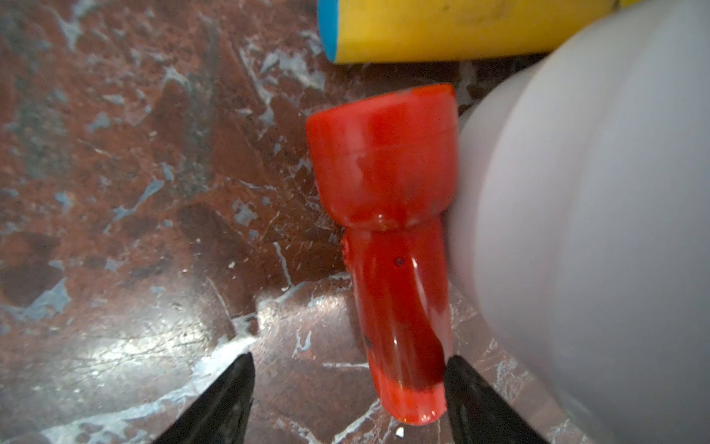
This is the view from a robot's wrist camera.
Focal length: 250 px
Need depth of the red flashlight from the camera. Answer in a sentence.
The depth of the red flashlight is 77 mm.

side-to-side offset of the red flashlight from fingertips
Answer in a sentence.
For the fingers to line up with the red flashlight, the hand should shift 15 mm right.

